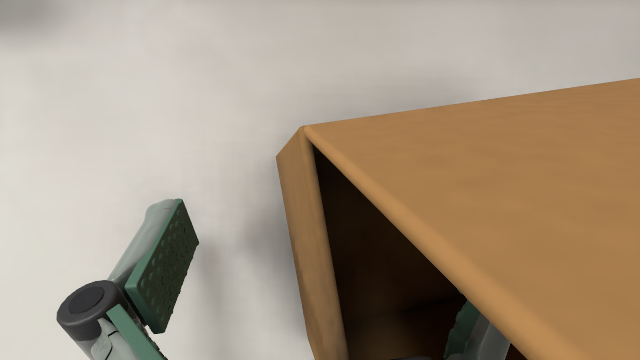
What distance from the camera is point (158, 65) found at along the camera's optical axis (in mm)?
154

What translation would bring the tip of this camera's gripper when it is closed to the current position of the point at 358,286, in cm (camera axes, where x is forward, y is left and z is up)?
(3.5, -2.8, -4.7)

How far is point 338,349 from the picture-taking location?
0.079 meters

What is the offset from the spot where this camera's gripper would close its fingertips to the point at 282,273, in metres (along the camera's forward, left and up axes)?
(0.030, 0.013, -0.038)

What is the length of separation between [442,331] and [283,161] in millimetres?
110

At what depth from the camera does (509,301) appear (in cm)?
2.0

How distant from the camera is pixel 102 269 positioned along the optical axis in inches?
5.86

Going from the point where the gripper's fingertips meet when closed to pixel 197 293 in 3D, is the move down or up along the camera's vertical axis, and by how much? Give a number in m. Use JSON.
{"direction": "down", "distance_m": 0.045}

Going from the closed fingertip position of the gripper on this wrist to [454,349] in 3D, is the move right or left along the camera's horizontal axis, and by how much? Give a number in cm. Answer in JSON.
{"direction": "right", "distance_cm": 3.8}

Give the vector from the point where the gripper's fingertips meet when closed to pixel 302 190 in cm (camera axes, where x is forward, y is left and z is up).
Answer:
(-4.7, -0.2, 0.8)

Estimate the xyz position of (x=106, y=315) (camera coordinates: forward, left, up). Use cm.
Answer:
(8.4, 5.7, -3.6)

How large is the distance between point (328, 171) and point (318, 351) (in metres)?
0.085

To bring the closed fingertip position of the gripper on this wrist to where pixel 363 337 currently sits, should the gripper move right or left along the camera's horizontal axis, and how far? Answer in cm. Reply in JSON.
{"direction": "right", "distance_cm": 2.8}

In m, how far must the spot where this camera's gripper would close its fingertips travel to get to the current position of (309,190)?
0.058

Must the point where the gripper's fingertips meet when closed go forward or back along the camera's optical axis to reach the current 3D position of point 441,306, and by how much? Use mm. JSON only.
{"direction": "forward", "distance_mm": 37}

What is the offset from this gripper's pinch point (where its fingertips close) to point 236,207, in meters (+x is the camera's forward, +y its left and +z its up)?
(0.026, 0.036, -0.003)

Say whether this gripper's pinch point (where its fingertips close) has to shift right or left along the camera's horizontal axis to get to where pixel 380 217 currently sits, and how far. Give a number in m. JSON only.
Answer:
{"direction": "right", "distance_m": 0.040}

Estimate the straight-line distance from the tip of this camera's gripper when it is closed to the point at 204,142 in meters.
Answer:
0.064

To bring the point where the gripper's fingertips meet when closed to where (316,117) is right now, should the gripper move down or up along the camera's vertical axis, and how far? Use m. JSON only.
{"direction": "up", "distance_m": 0.045}

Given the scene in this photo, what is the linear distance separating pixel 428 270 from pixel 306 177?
13.1cm
